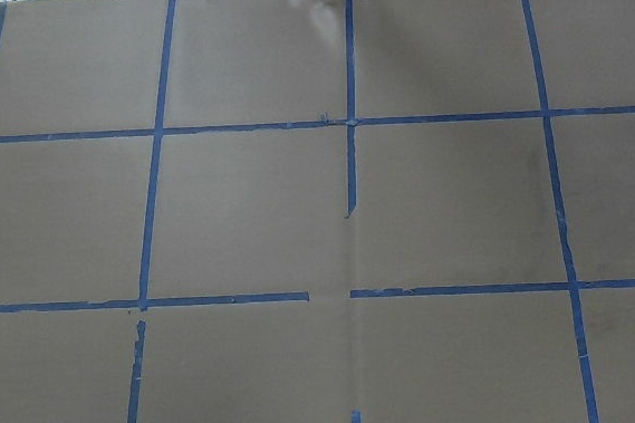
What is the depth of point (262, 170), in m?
0.958
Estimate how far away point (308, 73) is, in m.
1.024
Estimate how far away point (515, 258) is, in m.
0.895
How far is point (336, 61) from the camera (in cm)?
102.9
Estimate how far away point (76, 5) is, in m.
1.099
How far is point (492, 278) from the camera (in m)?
0.881
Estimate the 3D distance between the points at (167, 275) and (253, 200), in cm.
13.8
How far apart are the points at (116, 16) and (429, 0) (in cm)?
43.2
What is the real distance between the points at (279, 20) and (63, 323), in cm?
49.8
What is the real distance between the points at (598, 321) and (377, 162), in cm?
32.1
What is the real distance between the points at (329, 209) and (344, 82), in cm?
18.9
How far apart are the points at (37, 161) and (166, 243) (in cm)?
21.6
